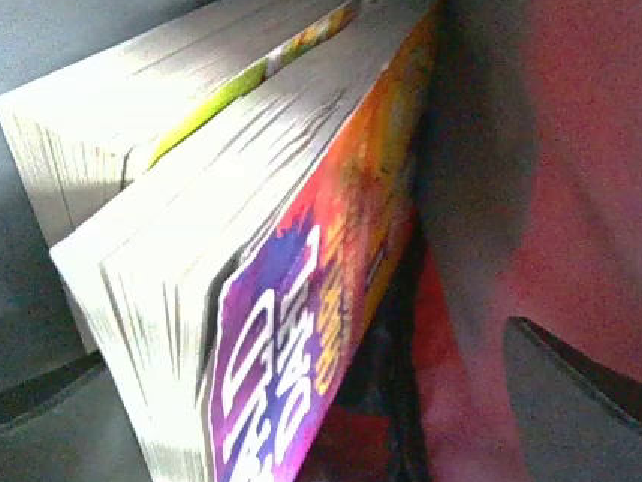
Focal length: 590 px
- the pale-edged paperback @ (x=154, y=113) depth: 11 cm
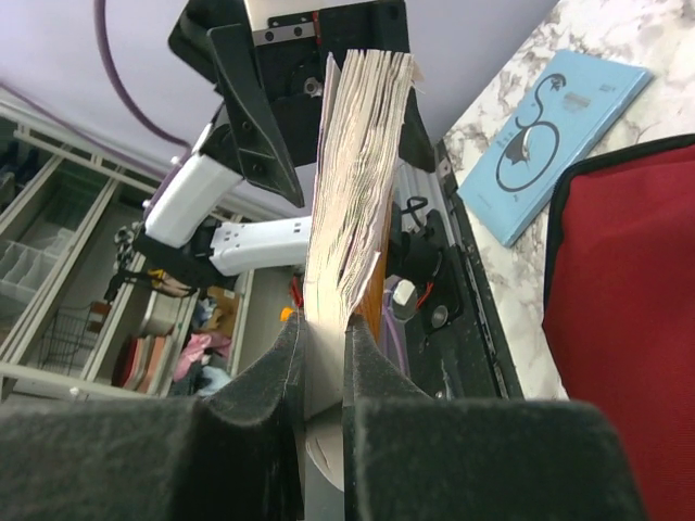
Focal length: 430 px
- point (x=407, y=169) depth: 81 cm
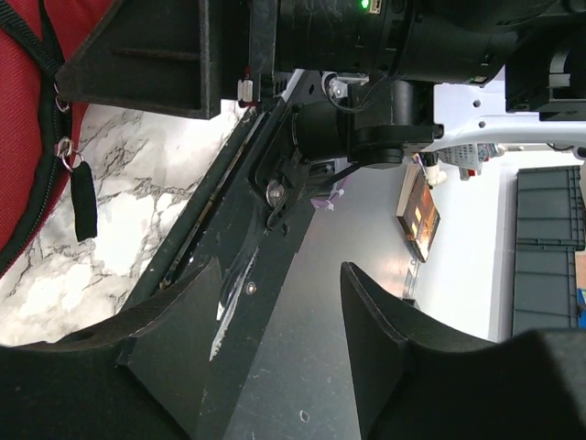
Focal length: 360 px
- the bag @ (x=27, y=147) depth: 18 cm
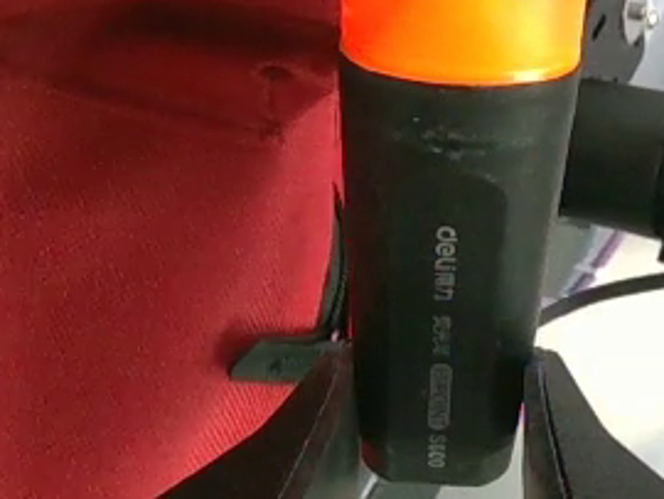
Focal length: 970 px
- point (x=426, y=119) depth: 11 cm
